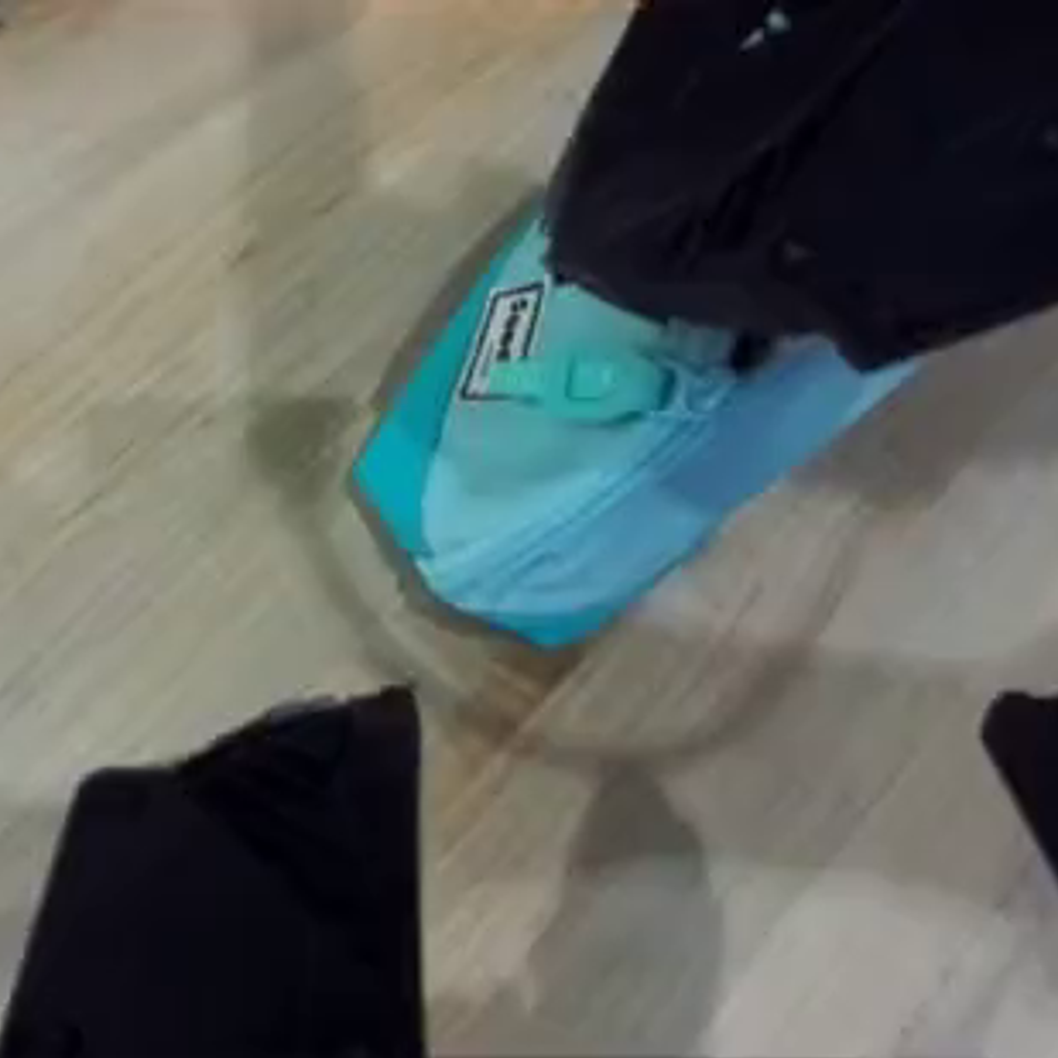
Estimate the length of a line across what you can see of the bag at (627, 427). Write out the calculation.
Actual size ≈ 9.3 cm
Edges: (489, 257), (711, 531)
Apparent size = √((711 - 489)² + (531 - 257)²) = 353 px
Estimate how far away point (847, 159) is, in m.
0.173
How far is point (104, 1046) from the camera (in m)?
0.106
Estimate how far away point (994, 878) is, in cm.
36.9
